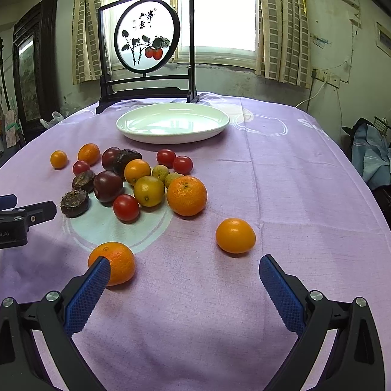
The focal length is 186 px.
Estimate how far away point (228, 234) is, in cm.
16.4
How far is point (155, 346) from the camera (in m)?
0.113
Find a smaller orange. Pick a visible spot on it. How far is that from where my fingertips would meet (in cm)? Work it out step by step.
Where the fingertips would meet: pixel (187, 255), depth: about 12.9 cm
Smaller orange: pixel (235, 235), depth: about 16.2 cm
Forward = object depth - fingertip depth = 16.2 - 12.9 = 3.3 cm
Right of the fingertips: about 4.4 cm
Down from the fingertips: about -0.9 cm
Distance = sqrt(forward^2 + right^2 + down^2) = sqrt(3.3^2 + 4.4^2 + (-0.9)^2) = 5.6 cm
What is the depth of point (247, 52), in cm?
80.4
